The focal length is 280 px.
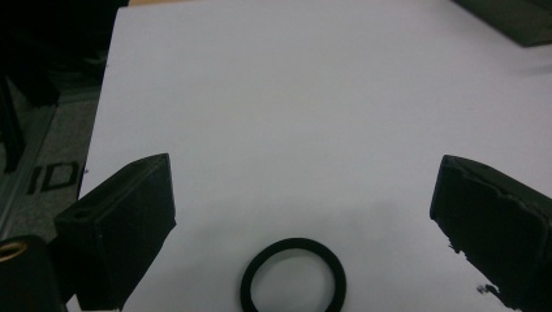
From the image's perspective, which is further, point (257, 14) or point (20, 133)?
point (20, 133)

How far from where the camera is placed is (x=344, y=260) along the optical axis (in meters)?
0.15

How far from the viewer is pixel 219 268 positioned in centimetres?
15.3

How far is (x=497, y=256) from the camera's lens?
0.07 metres

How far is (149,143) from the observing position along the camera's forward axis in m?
0.21

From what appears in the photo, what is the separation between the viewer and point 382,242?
0.527 ft

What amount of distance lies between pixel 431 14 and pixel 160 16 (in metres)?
0.32

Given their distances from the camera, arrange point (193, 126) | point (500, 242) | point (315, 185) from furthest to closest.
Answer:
point (193, 126)
point (315, 185)
point (500, 242)

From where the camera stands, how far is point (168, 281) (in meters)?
0.15

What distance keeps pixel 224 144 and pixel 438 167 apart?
0.15m

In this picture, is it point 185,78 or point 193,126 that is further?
point 185,78

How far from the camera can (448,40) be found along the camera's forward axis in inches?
11.59

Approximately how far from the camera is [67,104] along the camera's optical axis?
117.4cm

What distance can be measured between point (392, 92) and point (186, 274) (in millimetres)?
211

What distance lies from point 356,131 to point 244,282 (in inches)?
5.23

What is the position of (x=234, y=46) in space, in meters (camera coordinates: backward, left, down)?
(-0.295, 0.043, -0.115)

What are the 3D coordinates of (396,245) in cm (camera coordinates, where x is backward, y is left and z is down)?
(-15.9, -6.8, 5.0)
